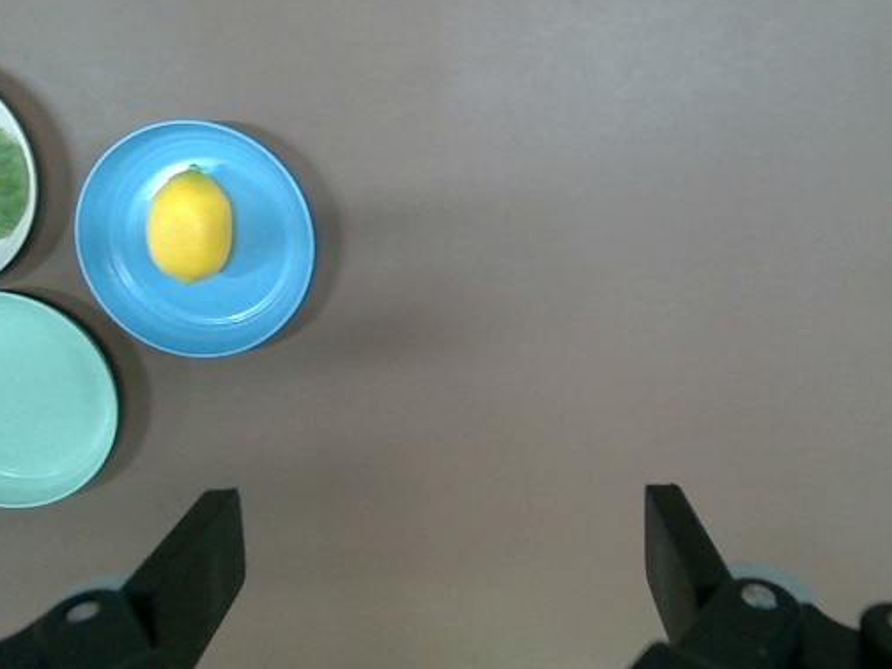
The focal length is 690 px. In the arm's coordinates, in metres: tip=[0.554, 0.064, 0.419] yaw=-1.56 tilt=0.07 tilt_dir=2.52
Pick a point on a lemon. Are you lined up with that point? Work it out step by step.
Lemon: at (190, 213)
Spot straight below the gripper: (492, 233)
Error right in the picture ≈ -0.228 m
Error up in the picture ≈ 0.027 m
Picture right, in the arm's axes = (cos(yaw), sin(yaw)) = (cos(-1.56), sin(-1.56)) = (0.011, -1.000)
Picture up, in the arm's axes = (-sin(yaw), cos(yaw)) = (1.000, 0.011)
Move = error right × picture right + error up × picture up = -0.228 × (0.011, -1.000) + 0.027 × (1.000, 0.011) = (0.024, 0.228) m
Target = tip + move = (0.554, 0.064) + (0.024, 0.228) = (0.578, 0.292) m
Length of the move = √(0.024² + 0.228²) = 0.229 m
Lined up (within 0.02 m)? 0.229 ≥ 0.02, so no
